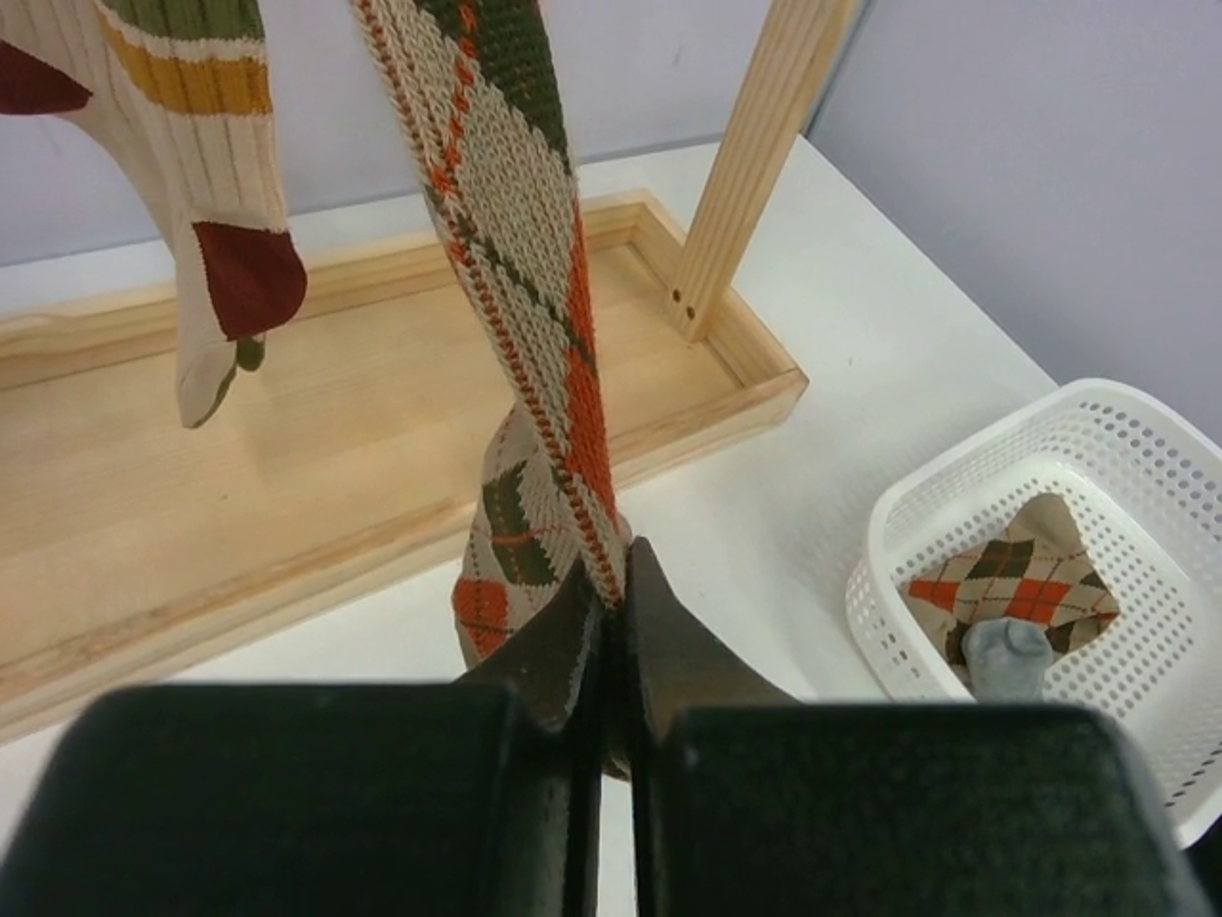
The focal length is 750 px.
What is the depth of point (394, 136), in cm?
63.1
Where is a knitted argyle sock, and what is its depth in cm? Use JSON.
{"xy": [159, 77], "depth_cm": 22.1}
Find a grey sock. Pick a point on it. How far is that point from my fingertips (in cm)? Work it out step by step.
Where the fingertips would meet: pixel (613, 555), depth ≈ 14.9 cm
Grey sock: pixel (1007, 650), depth ≈ 48.6 cm
Ahead = object depth - fingertip depth = 48.6 - 14.9 = 33.7 cm
Right of the fingertips ≈ 25.4 cm
Down from the fingertips ≈ 10.5 cm
Distance = sqrt(ahead^2 + right^2 + down^2) = sqrt(33.7^2 + 25.4^2 + 10.5^2) = 43.5 cm
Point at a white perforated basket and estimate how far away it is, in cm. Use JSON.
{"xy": [1135, 472], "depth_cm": 61.0}
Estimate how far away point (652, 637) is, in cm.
9.6
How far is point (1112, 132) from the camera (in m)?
0.657
